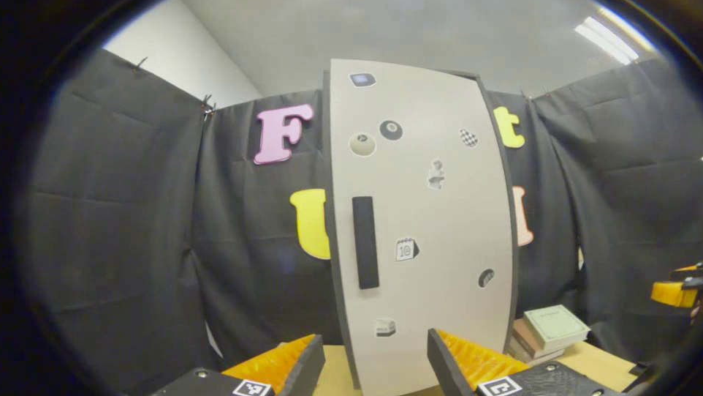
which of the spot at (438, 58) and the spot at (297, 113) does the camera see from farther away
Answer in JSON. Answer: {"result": "spot at (438, 58)"}
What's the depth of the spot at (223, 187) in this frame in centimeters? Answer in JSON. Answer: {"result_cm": 99.4}
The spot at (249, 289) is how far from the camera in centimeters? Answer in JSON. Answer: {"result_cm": 89.1}
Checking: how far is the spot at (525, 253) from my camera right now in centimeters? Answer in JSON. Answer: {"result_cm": 84.0}
